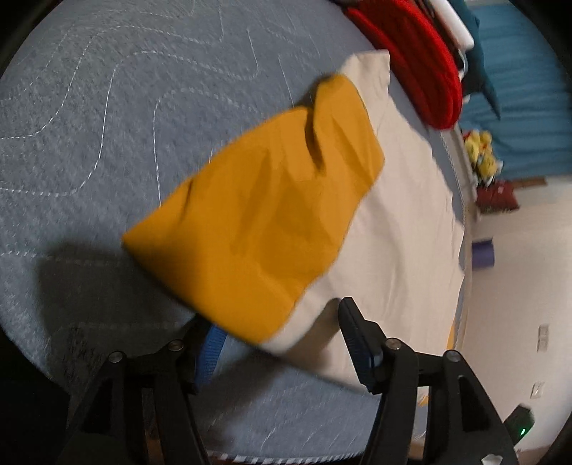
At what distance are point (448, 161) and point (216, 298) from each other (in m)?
1.452

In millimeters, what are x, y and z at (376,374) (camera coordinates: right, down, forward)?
(34, 49, 66)

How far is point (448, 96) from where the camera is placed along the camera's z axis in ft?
1.524

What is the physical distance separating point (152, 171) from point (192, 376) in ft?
0.328

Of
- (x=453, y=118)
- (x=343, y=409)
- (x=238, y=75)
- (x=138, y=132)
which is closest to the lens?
(x=138, y=132)

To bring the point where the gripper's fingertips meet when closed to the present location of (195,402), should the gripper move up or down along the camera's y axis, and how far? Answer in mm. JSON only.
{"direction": "down", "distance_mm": 59}

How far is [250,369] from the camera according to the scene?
12.3 centimetres

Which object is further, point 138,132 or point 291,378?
point 291,378

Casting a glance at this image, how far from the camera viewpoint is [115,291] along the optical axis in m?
0.081

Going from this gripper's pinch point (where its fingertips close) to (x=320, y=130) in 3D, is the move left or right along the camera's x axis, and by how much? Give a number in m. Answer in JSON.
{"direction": "right", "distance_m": 0.022}

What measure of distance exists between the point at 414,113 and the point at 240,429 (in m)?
0.901

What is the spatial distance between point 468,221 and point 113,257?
1.690 metres

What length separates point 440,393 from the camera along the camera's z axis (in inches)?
1.98

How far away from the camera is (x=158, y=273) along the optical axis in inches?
3.55

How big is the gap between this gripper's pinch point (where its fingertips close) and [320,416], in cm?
14.1

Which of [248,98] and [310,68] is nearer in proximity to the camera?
[248,98]

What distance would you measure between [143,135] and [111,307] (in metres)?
0.093

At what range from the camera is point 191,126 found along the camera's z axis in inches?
4.50

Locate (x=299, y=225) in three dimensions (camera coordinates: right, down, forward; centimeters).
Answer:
(0.7, -0.8, 10.9)

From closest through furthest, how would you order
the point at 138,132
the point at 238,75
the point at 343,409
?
the point at 138,132, the point at 238,75, the point at 343,409

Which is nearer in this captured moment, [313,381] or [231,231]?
[231,231]

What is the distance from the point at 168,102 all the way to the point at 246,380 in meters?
0.183

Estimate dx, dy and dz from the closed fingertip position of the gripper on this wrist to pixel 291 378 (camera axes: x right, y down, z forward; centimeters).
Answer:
(0.5, 6.9, 1.4)

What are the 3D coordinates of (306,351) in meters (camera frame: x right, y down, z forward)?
(0.014, 0.071, 0.131)

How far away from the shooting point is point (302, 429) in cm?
14.6

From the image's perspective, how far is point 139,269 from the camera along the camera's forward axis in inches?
3.55

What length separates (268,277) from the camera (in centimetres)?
10.8
